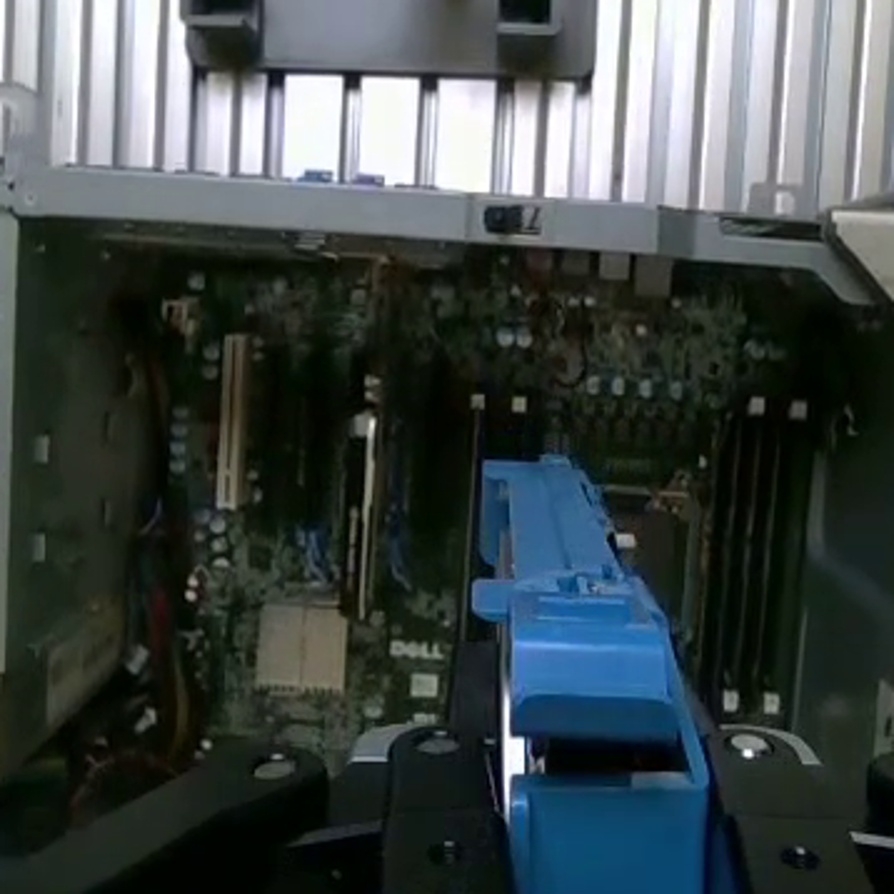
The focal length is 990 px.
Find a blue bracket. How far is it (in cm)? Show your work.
Position in the image: (610, 845)
Opposite edges: (509, 711), (682, 684)
Span in pixels = sqrt((682 - 509)^2 + (711 - 684)^2) = 175 px
Physical span: about 2.1 cm
Distance from the camera = focal length * physical span / span in pixels = 990 * 2.1 / 175 = 11.9 cm
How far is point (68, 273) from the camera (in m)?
0.39
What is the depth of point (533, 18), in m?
0.48
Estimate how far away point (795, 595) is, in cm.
50.6
